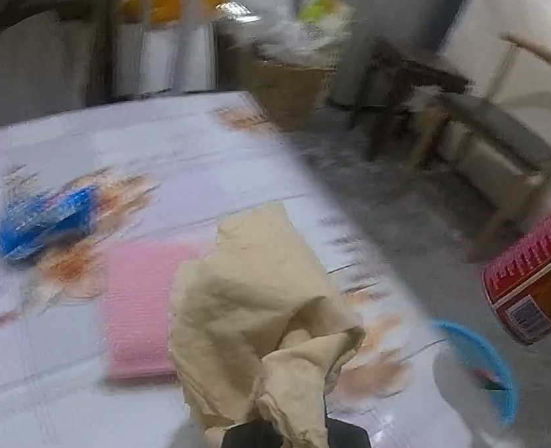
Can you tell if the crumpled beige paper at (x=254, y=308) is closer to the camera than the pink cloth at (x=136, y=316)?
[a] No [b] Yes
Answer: b
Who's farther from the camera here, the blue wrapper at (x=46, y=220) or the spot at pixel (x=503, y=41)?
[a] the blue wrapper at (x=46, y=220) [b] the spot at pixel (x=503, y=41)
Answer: b
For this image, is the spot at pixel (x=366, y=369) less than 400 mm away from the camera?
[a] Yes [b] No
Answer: a
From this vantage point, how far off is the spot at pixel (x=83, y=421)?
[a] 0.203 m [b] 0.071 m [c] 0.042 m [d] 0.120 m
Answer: a
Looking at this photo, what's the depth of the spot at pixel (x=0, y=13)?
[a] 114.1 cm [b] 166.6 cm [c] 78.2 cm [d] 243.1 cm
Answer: a
